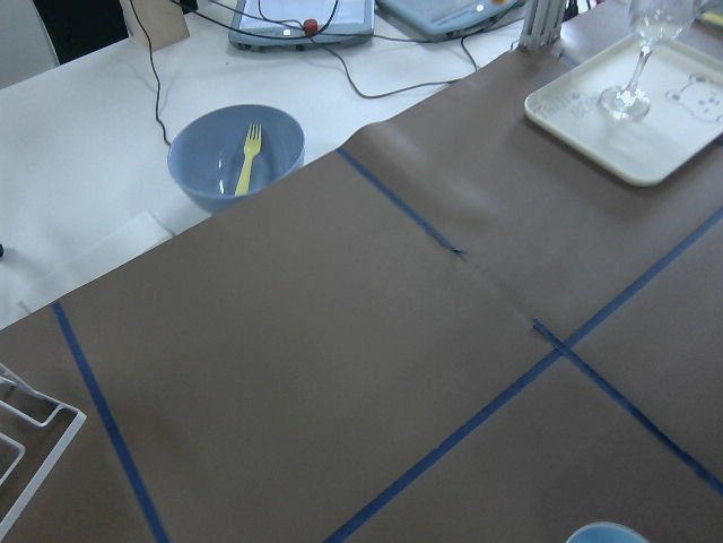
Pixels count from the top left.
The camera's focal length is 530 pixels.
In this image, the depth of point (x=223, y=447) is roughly 19.2 inches.
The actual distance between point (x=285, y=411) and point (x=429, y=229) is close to 10.5 inches.
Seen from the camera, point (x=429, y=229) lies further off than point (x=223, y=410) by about 4.4 inches.
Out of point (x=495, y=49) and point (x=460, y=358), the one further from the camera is point (x=495, y=49).
